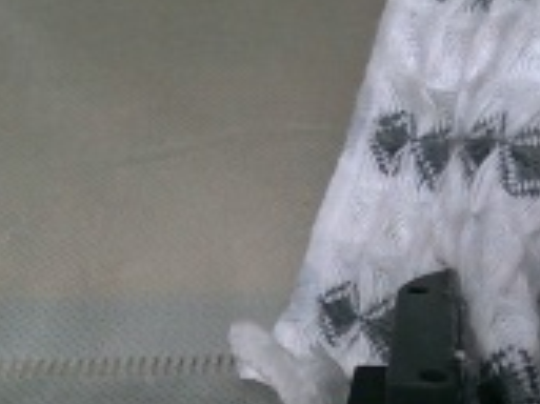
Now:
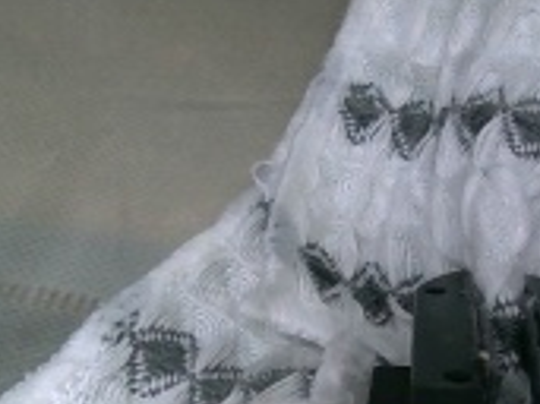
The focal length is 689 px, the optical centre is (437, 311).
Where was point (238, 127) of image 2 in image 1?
[177, 173]
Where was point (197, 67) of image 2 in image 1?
[135, 124]
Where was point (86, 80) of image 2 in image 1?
[34, 153]
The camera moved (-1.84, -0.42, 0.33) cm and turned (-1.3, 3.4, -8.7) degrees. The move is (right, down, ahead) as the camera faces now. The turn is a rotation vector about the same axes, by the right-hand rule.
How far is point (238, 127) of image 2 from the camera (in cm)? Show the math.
Match in image 1: (177, 173)
Lens distortion: small
Corrected for the turn = (177, 173) rotated by (1.3, -3.4, 8.7) degrees = (154, 111)
Shift in x = 154 - 238 = -84 px
Pixels from centre = 154 - 437 = -283 px
Depth = (focal length × move right - pixels from centre × move ahead) / shift = (689 × (-1.84) - (-283) × 0.33) / (-84) = (-1267.76 - (-93.39)) / (-84) = -1174.37 / (-84) = 14.0 cm
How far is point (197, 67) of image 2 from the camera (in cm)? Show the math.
Match in image 1: (135, 124)
Lens distortion: small
Corrected for the turn = (135, 124) rotated by (1.3, -3.4, 8.7) degrees = (117, 53)
Shift in x = 117 - 197 = -80 px
Pixels from centre = 117 - 437 = -320 px
Depth = (focal length × move right - pixels from centre × move ahead) / shift = (689 × (-1.84) - (-320) × 0.33) / (-80) = (-1267.76 - (-105.6)) / (-80) = -1162.16 / (-80) = 14.5 cm
